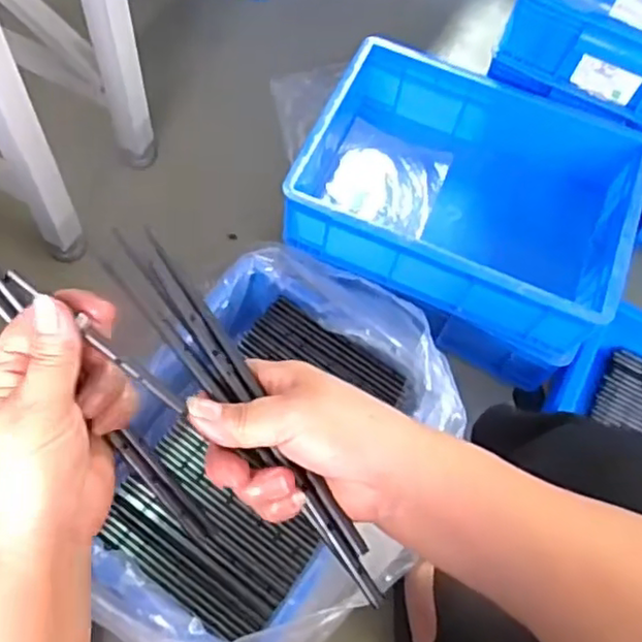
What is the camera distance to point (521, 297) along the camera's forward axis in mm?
809

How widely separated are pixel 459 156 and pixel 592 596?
76.6cm

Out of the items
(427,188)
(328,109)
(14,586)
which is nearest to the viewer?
(14,586)

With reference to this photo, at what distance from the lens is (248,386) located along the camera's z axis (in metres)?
0.372

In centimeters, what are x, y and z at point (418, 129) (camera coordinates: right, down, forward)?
(14.2, -28.1, 102.2)

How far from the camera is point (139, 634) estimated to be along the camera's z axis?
67.9 centimetres

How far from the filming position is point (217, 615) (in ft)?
2.372

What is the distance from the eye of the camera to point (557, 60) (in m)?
0.960

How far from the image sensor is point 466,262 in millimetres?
807

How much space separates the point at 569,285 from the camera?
3.115ft

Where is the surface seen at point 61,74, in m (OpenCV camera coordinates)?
(-0.379, -0.356, 0.983)

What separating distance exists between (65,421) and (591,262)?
81.6 centimetres

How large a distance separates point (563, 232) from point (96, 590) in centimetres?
77.1

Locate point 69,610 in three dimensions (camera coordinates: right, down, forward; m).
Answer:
(-0.123, 0.142, 0.322)

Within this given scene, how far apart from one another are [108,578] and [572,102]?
34.06 inches

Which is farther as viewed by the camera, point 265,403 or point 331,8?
point 331,8

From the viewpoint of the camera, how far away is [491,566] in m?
0.350

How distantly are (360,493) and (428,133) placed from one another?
77.8cm

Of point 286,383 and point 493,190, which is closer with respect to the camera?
point 286,383

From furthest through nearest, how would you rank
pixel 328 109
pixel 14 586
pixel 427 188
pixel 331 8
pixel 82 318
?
pixel 331 8
pixel 427 188
pixel 328 109
pixel 82 318
pixel 14 586

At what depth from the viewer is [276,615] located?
710 mm

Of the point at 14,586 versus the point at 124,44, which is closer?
the point at 14,586

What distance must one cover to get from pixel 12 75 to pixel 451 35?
870 mm
